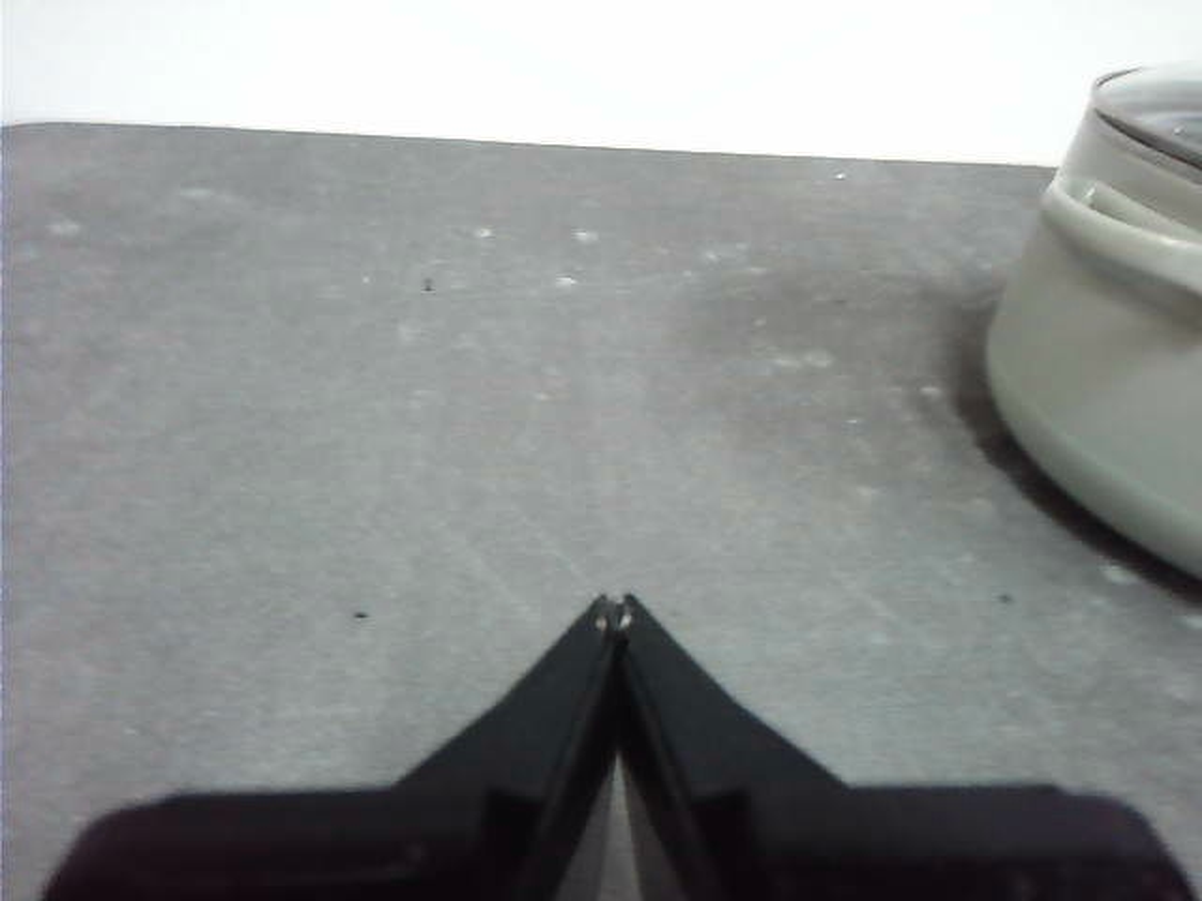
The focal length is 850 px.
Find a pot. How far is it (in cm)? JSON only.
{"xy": [1109, 395], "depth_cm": 29.7}
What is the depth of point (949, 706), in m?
0.260
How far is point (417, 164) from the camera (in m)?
0.636
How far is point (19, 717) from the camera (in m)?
0.232
